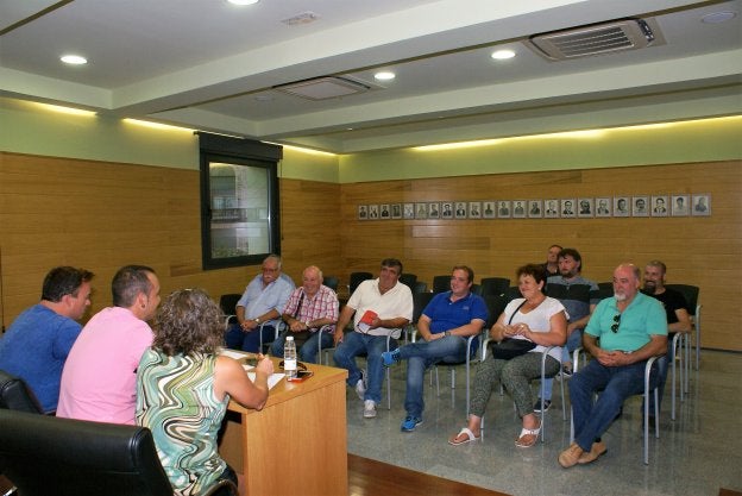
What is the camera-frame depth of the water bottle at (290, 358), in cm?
286.7
